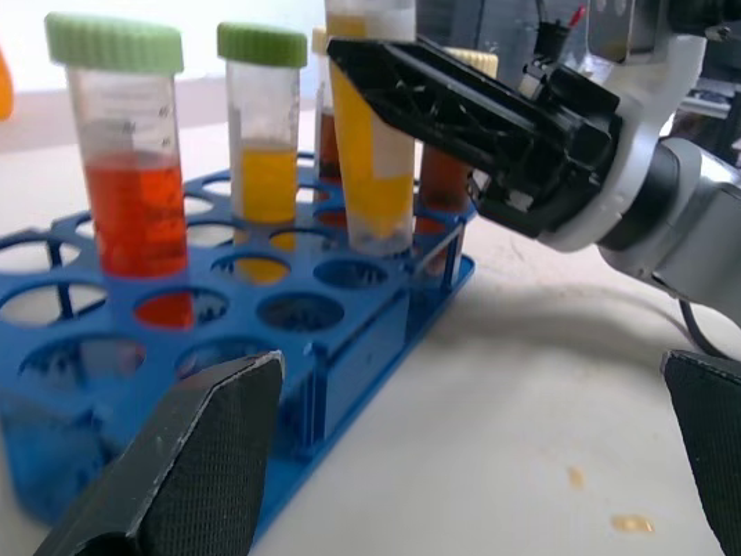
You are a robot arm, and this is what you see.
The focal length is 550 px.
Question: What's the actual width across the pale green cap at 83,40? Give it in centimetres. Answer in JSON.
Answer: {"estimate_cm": 1.5}

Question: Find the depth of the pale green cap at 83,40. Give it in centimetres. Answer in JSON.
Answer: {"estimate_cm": 14.6}

